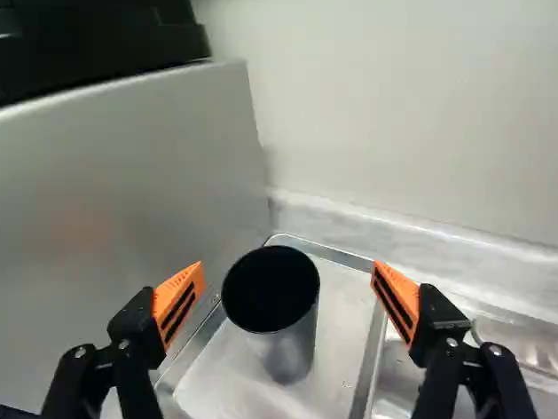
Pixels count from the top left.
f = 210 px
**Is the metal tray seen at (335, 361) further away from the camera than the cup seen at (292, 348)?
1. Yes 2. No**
1. Yes

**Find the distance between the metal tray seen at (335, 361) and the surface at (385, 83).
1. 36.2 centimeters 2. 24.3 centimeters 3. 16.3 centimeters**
1. 36.2 centimeters

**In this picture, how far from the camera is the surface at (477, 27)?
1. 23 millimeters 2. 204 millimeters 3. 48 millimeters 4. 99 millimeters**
2. 204 millimeters

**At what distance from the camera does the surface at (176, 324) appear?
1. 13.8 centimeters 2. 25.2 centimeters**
1. 13.8 centimeters

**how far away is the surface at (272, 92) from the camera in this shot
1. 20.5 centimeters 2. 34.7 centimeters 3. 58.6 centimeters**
2. 34.7 centimeters

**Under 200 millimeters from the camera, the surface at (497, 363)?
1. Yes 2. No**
1. Yes

